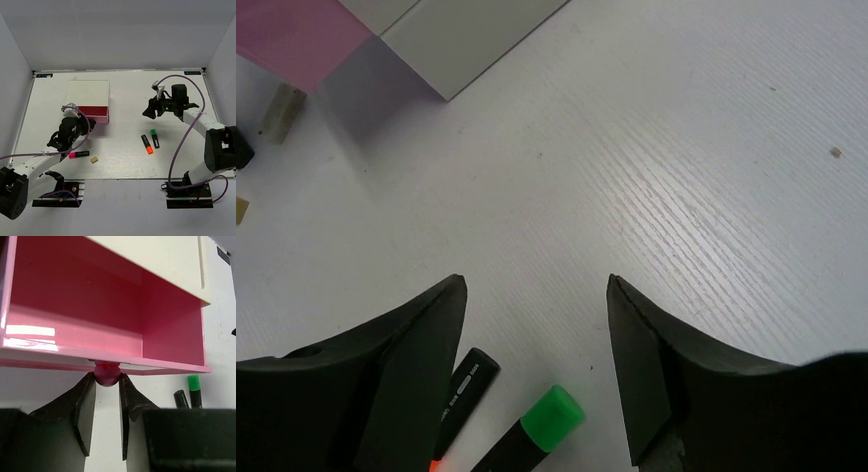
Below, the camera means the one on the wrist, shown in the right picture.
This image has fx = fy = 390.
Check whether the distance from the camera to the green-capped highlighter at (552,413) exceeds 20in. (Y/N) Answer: N
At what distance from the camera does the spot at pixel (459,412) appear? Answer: I'd estimate 10.0in.
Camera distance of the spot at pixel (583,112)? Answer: That's 10.9in.
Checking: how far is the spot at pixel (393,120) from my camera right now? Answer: Estimated at 12.6in.
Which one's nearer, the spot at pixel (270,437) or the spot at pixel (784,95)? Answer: Looks like the spot at pixel (270,437).
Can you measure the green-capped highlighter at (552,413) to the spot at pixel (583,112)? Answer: I'd say 8.1in.
